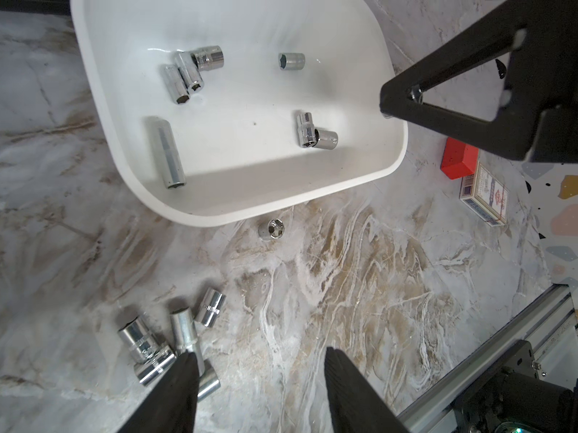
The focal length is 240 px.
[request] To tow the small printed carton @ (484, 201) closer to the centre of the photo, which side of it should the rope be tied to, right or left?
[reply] left
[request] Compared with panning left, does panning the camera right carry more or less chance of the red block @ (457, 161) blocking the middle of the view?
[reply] more
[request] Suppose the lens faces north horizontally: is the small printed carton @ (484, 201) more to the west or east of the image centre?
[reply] east
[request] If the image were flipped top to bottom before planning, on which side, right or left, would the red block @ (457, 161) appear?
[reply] right
